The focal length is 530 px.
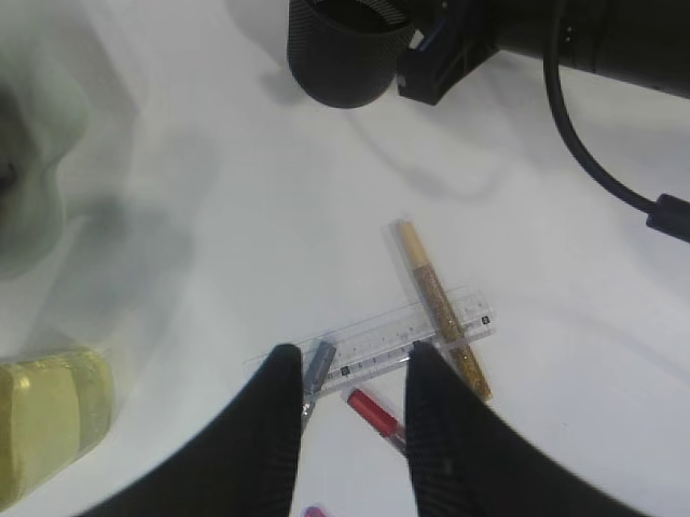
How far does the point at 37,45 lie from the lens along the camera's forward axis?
31.3 centimetres

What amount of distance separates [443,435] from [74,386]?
24.6 centimetres

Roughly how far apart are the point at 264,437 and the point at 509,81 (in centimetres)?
37.4

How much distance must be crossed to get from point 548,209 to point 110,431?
32.5 cm

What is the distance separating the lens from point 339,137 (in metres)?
0.372

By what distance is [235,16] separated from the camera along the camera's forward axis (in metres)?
0.376

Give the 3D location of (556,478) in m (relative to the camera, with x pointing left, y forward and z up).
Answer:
(-0.028, 0.070, -0.031)

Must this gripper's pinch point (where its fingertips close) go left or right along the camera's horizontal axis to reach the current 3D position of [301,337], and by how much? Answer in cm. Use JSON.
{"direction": "left", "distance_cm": 3.1}

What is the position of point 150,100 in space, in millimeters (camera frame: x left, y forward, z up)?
(131, 358, 94)

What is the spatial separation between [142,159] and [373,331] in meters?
0.190

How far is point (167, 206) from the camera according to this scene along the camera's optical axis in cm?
34.9

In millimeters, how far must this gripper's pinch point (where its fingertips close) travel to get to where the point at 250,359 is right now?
233

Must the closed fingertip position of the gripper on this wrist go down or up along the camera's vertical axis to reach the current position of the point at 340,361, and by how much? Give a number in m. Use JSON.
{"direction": "down", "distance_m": 0.047}

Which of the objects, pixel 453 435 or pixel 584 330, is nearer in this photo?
pixel 453 435

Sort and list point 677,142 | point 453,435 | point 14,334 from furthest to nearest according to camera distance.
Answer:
point 677,142
point 14,334
point 453,435

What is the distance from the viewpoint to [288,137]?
1.204ft

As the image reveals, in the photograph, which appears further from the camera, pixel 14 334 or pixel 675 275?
pixel 675 275

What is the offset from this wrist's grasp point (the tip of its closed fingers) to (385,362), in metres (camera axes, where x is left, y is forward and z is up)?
(-0.024, 0.230, -0.049)

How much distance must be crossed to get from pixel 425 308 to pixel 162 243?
17.9 cm

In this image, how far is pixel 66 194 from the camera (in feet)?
1.118

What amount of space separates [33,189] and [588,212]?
37.5 centimetres

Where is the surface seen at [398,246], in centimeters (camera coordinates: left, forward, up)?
(-3.6, 36.5, -0.4)

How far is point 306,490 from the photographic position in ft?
1.093

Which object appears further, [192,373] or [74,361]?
[192,373]

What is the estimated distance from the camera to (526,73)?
15.69 inches

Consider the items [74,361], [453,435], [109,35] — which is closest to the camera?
[453,435]

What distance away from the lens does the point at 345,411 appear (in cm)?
34.3
